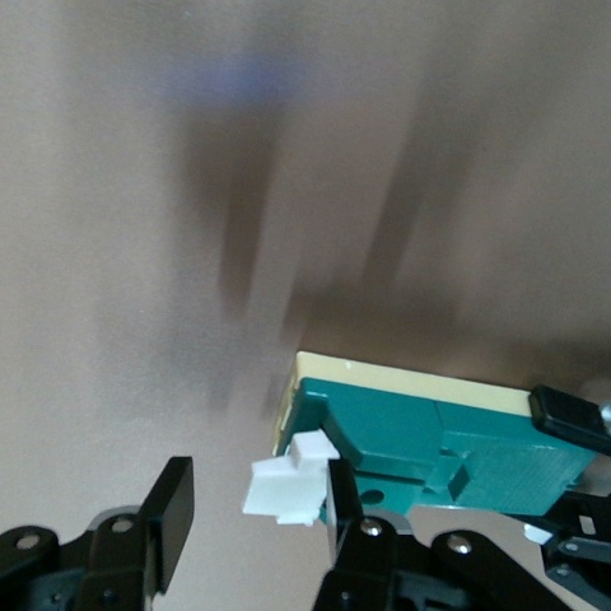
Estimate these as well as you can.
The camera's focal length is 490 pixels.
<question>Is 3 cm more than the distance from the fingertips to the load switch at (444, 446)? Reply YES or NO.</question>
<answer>NO</answer>
